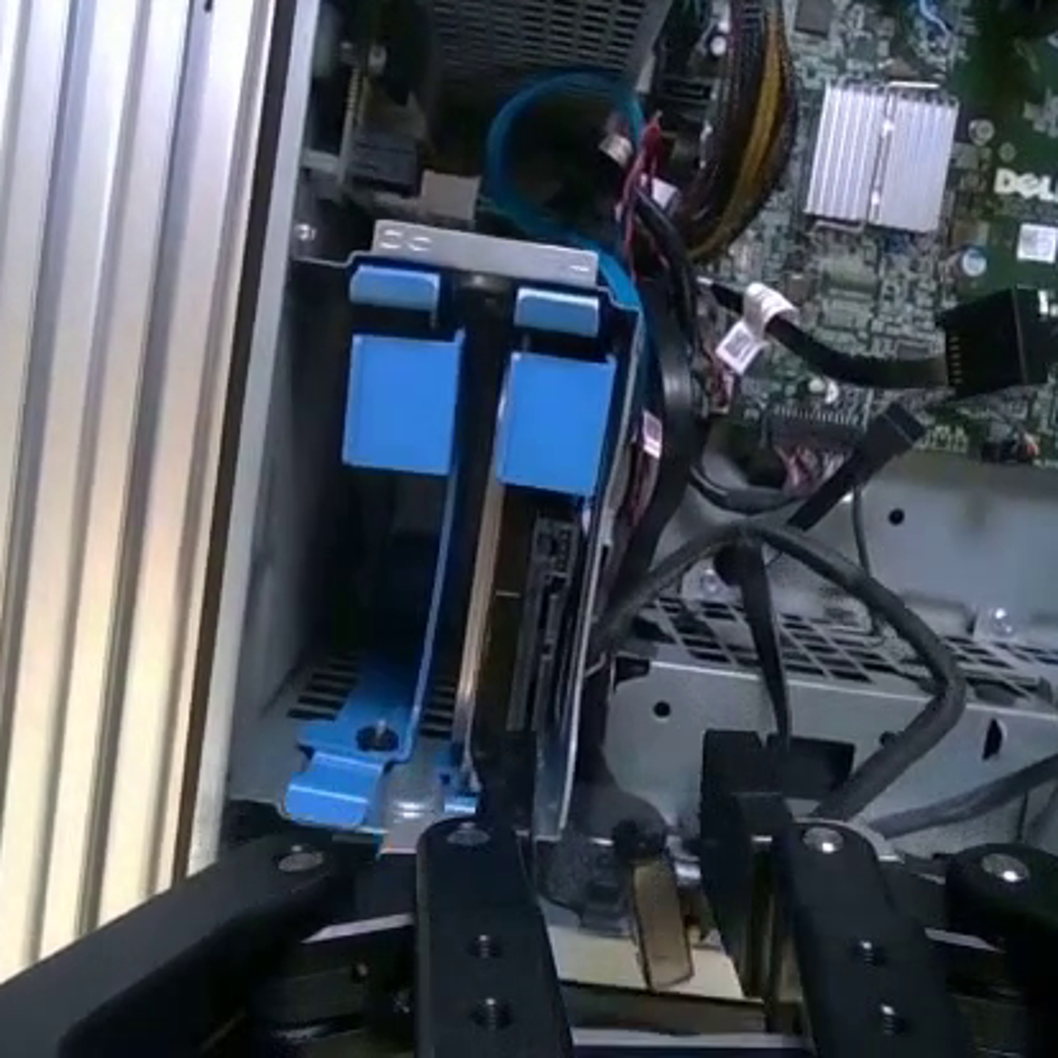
Which way should the gripper drift, right or left, to steer clear of the connector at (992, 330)?

Left

Between saying the connector is on the photo's right and saying it is on the photo's left, which is accurate, the first or the second?

The first

